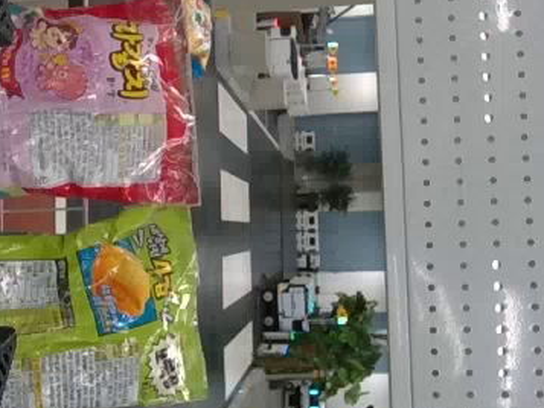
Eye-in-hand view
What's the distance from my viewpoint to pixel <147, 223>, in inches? About 18.4 inches from the camera.
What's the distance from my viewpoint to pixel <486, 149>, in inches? About 18.0 inches from the camera.
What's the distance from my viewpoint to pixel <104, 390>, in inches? About 17.4 inches from the camera.
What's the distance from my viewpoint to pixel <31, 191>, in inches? About 16.7 inches from the camera.
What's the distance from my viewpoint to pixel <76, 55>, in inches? About 16.4 inches from the camera.
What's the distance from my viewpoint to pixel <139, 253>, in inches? About 18.0 inches from the camera.
